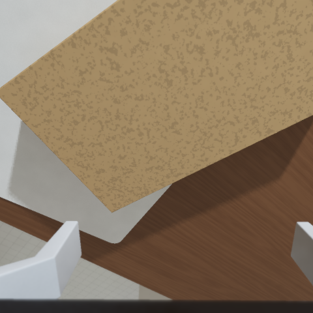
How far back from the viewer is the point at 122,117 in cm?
16.3

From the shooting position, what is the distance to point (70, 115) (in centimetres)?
16.2

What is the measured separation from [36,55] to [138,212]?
18.5 centimetres

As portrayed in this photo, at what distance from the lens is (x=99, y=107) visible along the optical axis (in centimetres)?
16.0

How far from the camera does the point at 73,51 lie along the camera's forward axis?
14.2 cm

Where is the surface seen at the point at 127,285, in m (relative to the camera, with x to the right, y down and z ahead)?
(-0.195, 0.870, 1.629)

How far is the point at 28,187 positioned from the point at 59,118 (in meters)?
0.132

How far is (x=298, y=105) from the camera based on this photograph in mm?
159

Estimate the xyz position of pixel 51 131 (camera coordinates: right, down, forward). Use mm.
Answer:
(-73, -18, 169)

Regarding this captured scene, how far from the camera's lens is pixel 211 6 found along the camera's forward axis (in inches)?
5.12

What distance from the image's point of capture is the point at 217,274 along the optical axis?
345 millimetres

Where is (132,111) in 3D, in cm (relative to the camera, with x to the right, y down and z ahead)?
(-1.6, -3.0, 16.1)

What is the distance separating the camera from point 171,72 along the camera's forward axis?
148 millimetres

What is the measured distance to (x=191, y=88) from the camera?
0.502 ft
